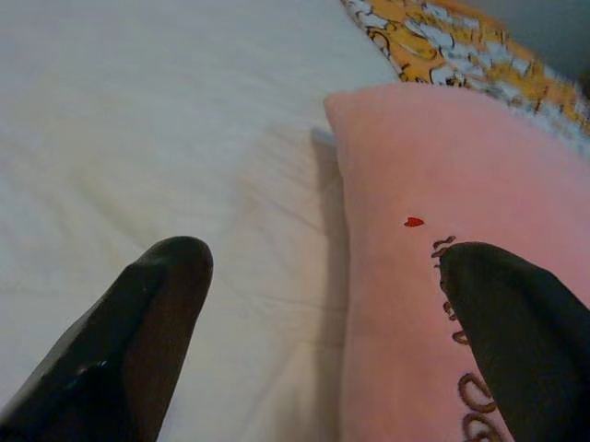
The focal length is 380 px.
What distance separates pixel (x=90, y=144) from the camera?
12.2 in.
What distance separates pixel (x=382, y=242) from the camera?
9.2 in.
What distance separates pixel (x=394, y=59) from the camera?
27.2 in.
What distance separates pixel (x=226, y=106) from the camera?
16.3 in.
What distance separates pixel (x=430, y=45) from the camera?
32.0 in.
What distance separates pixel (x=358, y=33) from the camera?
29.0 in.
